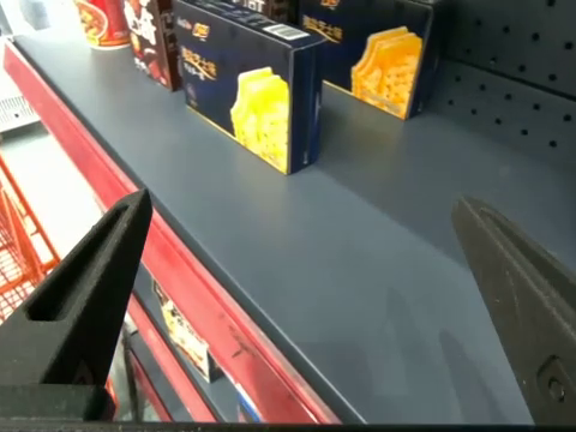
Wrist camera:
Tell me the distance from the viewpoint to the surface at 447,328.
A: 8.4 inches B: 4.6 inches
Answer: A: 8.4 inches
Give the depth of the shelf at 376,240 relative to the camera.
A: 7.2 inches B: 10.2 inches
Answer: B: 10.2 inches
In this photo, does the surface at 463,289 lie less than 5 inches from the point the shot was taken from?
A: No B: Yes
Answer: A: No
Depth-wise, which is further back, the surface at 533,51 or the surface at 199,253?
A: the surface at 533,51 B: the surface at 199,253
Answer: A: the surface at 533,51
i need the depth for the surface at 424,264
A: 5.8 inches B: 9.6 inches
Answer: B: 9.6 inches
